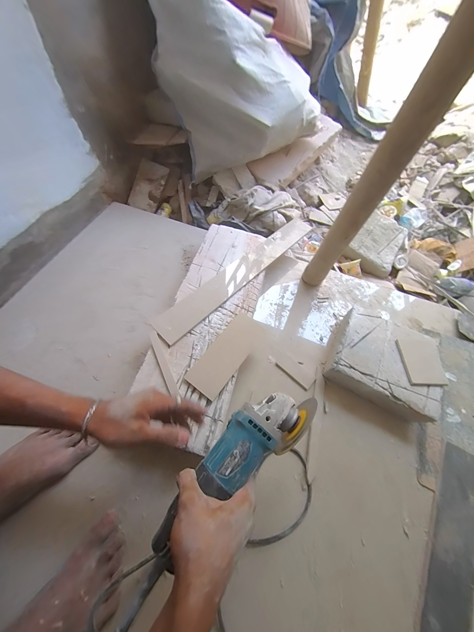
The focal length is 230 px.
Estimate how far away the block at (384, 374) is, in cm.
56.3
